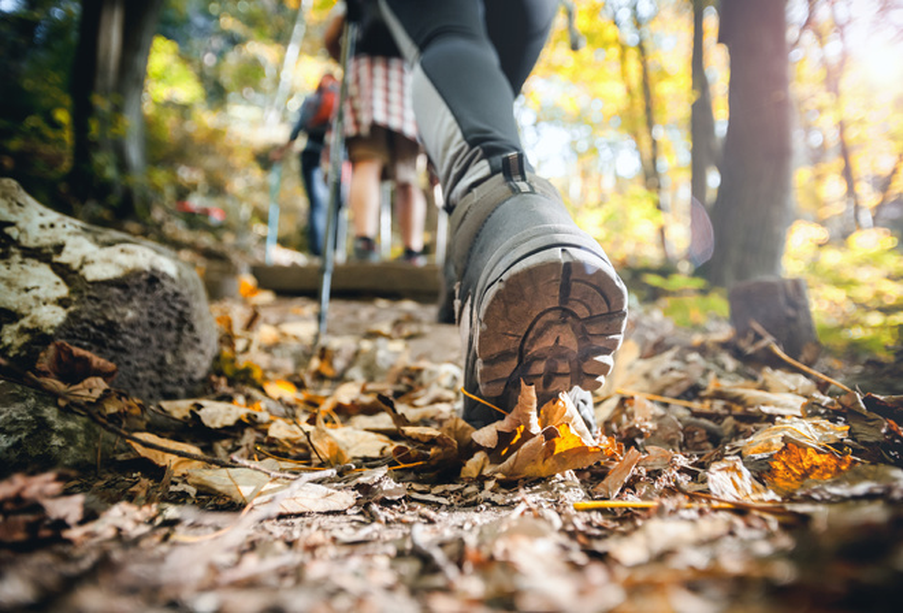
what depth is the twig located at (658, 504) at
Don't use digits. three hundred sixty-four millimetres
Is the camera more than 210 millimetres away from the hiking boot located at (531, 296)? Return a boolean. true
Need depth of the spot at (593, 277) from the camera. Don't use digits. four hundred fifty-seven millimetres
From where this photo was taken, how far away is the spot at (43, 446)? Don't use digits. four hundred sixty-two millimetres
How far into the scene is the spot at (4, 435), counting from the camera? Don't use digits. four hundred forty-eight millimetres
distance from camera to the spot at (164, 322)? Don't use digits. six hundred fifty-six millimetres
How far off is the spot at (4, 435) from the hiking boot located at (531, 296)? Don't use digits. four hundred thirty-nine millimetres
